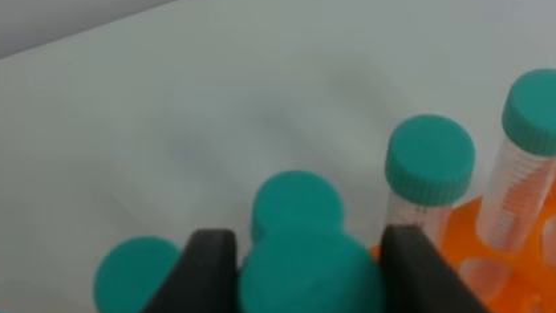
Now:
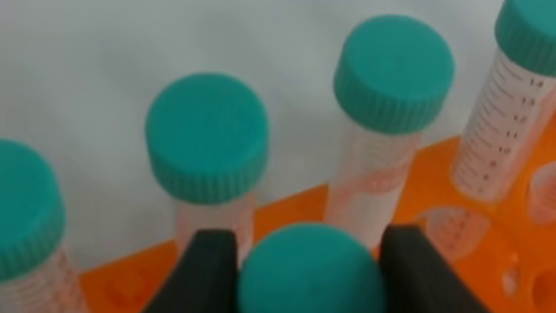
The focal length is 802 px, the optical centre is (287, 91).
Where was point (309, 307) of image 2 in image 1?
moved
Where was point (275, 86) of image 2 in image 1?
[233, 198]
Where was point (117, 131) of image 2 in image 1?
[94, 253]
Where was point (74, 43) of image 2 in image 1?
[54, 172]
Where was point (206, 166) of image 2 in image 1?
out of view
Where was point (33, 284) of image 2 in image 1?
out of view
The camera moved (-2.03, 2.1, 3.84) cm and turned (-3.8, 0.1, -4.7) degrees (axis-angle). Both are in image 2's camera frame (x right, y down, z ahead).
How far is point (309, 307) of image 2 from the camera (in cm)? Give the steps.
Same point in image 1: it moved, so can't triangulate
Depth by eye ≈ 10.4 cm
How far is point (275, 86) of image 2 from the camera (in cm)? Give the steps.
Same point in image 1: (233, 198)
Lens distortion: small
Without the rotation = (233, 198) rotated by (3.8, -0.1, 4.7) degrees = (226, 140)
Parallax in y = 140 - 86 = 54 px
Pixels from centre = 140 - 91 = 49 px
Depth = (focal length * move down - pixels from centre * move ahead) / parallax = (802 * 2.1 - 49 * 3.84) / 54 = (1684.2 - 188.16) / 54 = 1496.04 / 54 = 27.7 cm
